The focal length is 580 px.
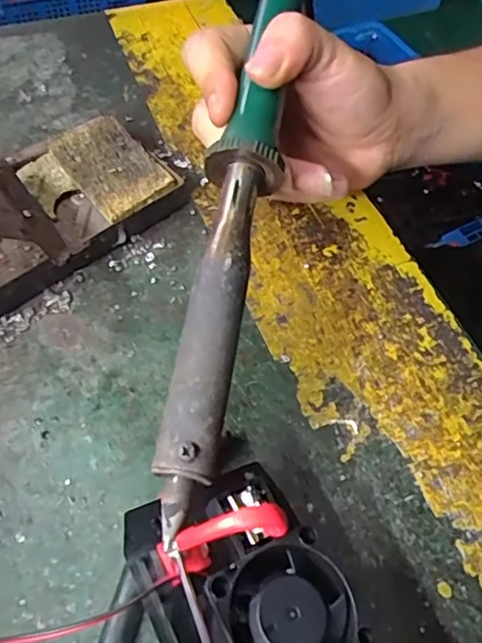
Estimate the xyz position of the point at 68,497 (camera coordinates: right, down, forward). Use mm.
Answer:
(-65, 66, 230)

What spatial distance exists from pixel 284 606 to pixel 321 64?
21.2cm

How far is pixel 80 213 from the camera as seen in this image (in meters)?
0.300

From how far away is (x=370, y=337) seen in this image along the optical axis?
26.9 cm

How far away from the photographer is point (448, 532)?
0.733 feet

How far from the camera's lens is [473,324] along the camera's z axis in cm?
39.7

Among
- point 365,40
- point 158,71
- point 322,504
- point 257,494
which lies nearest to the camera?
point 257,494

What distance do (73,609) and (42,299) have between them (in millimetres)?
132

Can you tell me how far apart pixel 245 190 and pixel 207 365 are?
2.89 inches

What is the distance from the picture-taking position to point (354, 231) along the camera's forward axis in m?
0.303

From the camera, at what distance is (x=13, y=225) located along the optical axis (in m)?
0.238

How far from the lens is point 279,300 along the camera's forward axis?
281 mm

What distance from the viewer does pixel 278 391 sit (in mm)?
255

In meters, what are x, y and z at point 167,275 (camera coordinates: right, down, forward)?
(-0.036, -0.023, 0.288)

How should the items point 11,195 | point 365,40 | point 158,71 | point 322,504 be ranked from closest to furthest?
point 322,504, point 11,195, point 158,71, point 365,40

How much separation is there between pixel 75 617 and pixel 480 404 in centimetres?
17.7

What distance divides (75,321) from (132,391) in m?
0.047

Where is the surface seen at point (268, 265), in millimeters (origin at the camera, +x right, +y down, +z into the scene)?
(14, -29, 292)

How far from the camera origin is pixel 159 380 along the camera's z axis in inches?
10.09

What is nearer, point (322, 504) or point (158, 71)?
point (322, 504)

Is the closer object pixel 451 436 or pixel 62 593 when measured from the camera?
pixel 62 593

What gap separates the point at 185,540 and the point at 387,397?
0.113 meters

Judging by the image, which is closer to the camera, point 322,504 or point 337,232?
point 322,504
